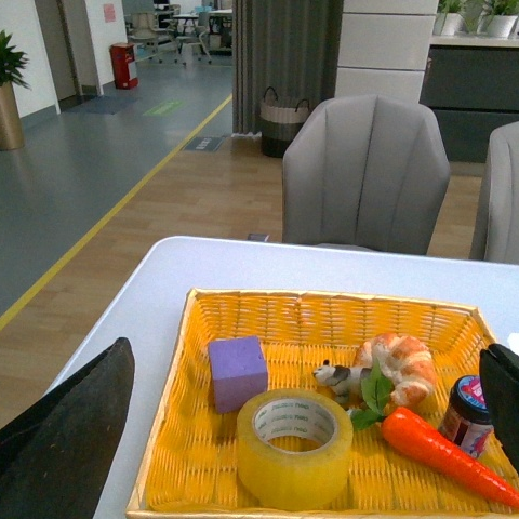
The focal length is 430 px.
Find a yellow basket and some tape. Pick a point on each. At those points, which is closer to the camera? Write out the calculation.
Yellow basket: pixel (303, 329), depth ≈ 58.1 cm
Tape: pixel (289, 480), depth ≈ 36.4 cm
Compare the depths: 36.4 < 58.1
Answer: tape
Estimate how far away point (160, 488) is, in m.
0.377
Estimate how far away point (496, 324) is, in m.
0.649
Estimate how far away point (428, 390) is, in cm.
48.3
